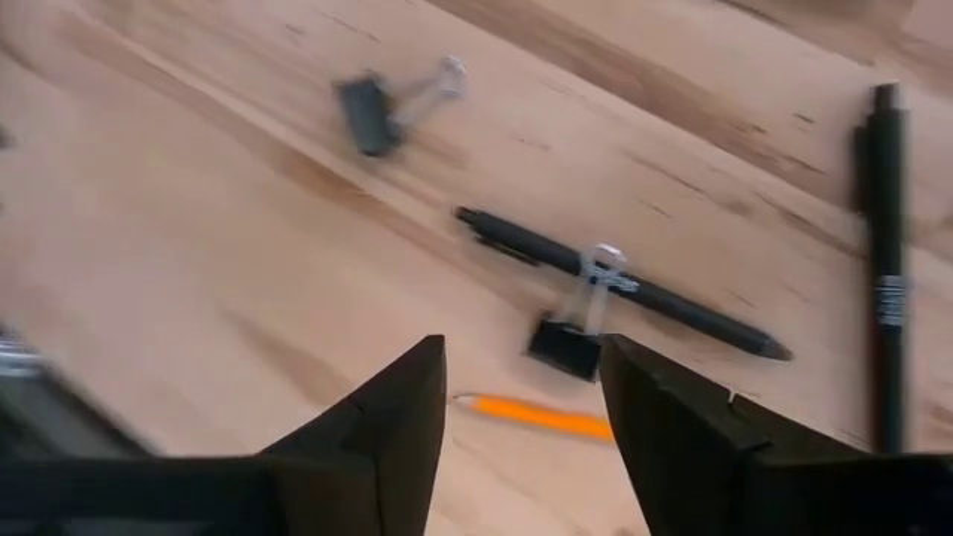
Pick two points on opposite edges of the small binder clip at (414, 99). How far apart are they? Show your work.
Actual size ≈ 5.2 cm
Edges: (349, 124), (463, 81)
Size in pixels = √((463 - 349)² + (124 - 81)²) = 122 px
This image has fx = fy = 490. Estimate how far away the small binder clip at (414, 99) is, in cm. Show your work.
Depth = focal length · actual size / size in pixels = 490 · 5.2 / 122 = 20.9 cm
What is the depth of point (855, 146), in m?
0.17
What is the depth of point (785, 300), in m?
0.18
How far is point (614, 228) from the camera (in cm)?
19.6
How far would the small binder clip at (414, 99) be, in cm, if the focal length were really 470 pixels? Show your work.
Depth = focal length · actual size / size in pixels = 470 · 5.2 / 122 = 20.0 cm
